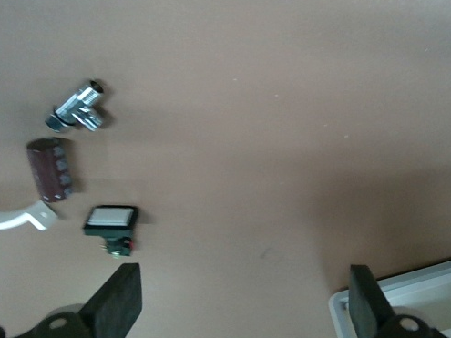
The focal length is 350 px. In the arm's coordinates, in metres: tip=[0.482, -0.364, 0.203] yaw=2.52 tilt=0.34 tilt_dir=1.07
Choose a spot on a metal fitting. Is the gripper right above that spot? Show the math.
Metal fitting: pixel (77, 107)
Spot straight below the gripper: (247, 126)
Offset right in the image ~ -0.153 m
Offset up in the image ~ 0.030 m
Image right, in the arm's axes = (cos(yaw), sin(yaw)) = (cos(2.52), sin(2.52)) = (-0.813, 0.582)
Image up, in the arm's axes = (-sin(yaw), cos(yaw)) = (-0.582, -0.813)
Move = offset right * image right + offset up * image up = -0.153 * (-0.813, 0.582) + 0.030 * (-0.582, -0.813) = (0.107, -0.113) m
Goal = tip + move = (0.482, -0.364) + (0.107, -0.113) = (0.589, -0.477) m
Length of the move = sqrt(0.107**2 + (-0.113)**2) = 0.156 m
Lined up (within 0.02 m)? 0.156 >= 0.02, so no
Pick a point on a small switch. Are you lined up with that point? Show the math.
Small switch: pixel (108, 225)
Spot straight below the gripper: (247, 126)
Offset right in the image ~ -0.149 m
Offset up in the image ~ -0.097 m
Image right, in the arm's axes = (cos(yaw), sin(yaw)) = (cos(2.52), sin(2.52)) = (-0.813, 0.582)
Image up, in the arm's axes = (-sin(yaw), cos(yaw)) = (-0.582, -0.813)
Move = offset right * image right + offset up * image up = -0.149 * (-0.813, 0.582) + (-0.097) * (-0.582, -0.813) = (0.178, -0.008) m
Goal = tip + move = (0.482, -0.364) + (0.178, -0.008) = (0.660, -0.372) m
Length of the move = sqrt(0.178**2 + (-0.008)**2) = 0.178 m
Lined up (within 0.02 m)? 0.178 >= 0.02, so no
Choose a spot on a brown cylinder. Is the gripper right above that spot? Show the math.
Brown cylinder: pixel (48, 170)
Spot straight below the gripper: (247, 126)
Offset right in the image ~ -0.196 m
Offset up in the image ~ -0.032 m
Image right, in the arm's axes = (cos(yaw), sin(yaw)) = (cos(2.52), sin(2.52)) = (-0.813, 0.582)
Image up, in the arm's axes = (-sin(yaw), cos(yaw)) = (-0.582, -0.813)
Move = offset right * image right + offset up * image up = -0.196 * (-0.813, 0.582) + (-0.032) * (-0.582, -0.813) = (0.178, -0.088) m
Goal = tip + move = (0.482, -0.364) + (0.178, -0.088) = (0.660, -0.452) m
Length of the move = sqrt(0.178**2 + (-0.088)**2) = 0.199 m
Lined up (within 0.02 m)? 0.199 >= 0.02, so no
